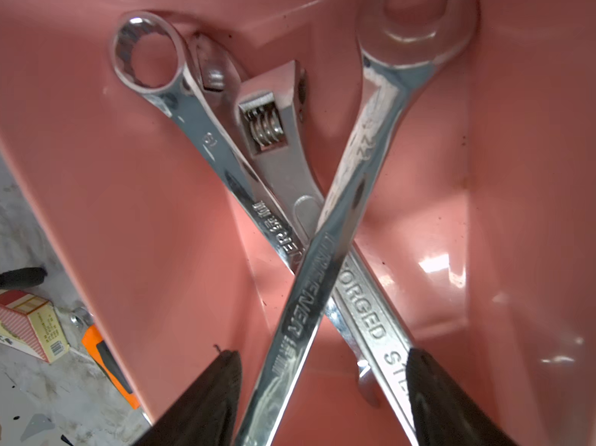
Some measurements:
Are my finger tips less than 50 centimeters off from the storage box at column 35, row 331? Yes.
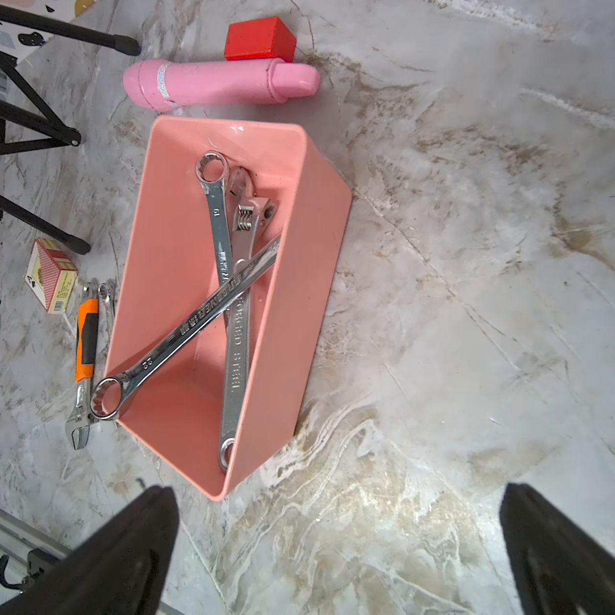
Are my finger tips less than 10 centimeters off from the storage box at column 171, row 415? No.
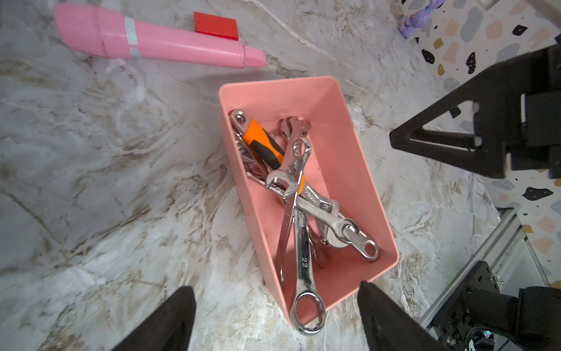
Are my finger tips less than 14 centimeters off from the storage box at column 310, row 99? No.
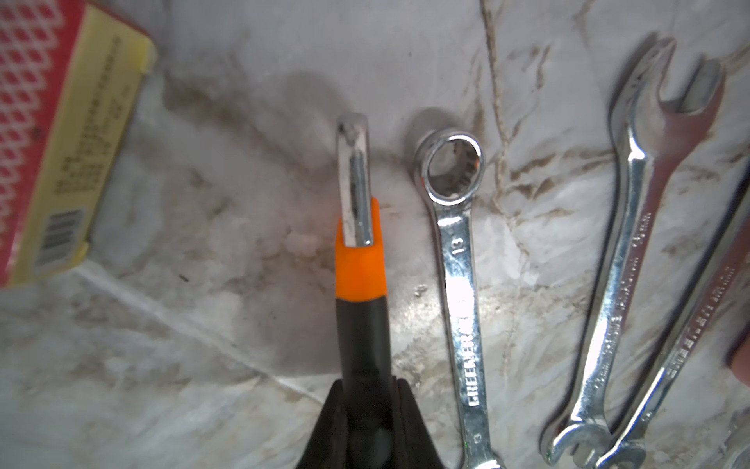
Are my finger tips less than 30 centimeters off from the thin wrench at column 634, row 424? Yes.
